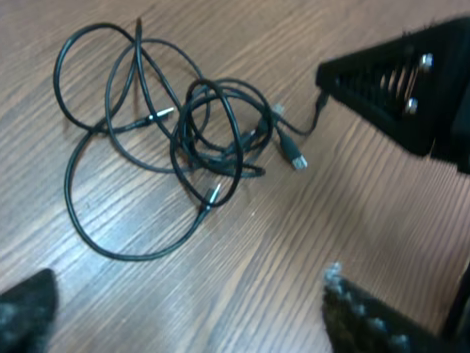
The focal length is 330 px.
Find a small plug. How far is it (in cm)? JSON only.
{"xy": [288, 146], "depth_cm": 35.4}
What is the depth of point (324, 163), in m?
0.376
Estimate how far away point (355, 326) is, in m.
0.077
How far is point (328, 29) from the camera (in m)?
0.461
